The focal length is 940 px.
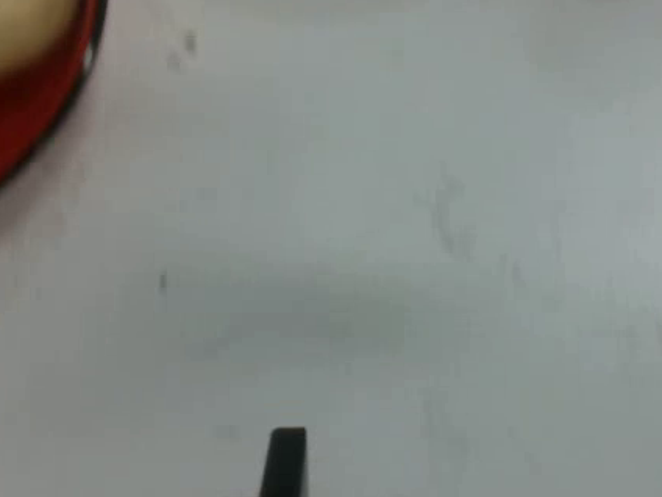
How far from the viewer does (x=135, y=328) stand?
40.7cm

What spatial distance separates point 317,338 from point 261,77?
12.9 cm

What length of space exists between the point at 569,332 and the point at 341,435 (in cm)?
10.6

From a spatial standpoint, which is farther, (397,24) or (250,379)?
(397,24)

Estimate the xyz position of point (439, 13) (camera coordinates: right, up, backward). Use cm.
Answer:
(5.1, 11.1, -45.2)

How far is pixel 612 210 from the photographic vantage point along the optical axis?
414 millimetres

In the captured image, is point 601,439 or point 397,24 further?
point 397,24

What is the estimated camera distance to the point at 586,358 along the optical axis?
0.392 metres

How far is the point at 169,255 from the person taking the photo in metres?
0.418

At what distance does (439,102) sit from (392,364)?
12.6cm

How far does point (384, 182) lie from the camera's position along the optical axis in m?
0.424

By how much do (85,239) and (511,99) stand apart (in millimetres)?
202

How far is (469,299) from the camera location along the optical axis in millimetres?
404

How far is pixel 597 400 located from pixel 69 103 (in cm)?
25.5

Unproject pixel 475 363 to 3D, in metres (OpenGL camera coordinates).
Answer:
(0.061, -0.048, -0.394)

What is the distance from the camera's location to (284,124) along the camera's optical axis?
1.432ft

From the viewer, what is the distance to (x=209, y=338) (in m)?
0.404

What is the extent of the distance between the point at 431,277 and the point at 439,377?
0.044m

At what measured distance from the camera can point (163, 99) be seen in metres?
0.444

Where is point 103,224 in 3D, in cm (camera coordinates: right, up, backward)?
(-10.1, 1.1, -42.5)
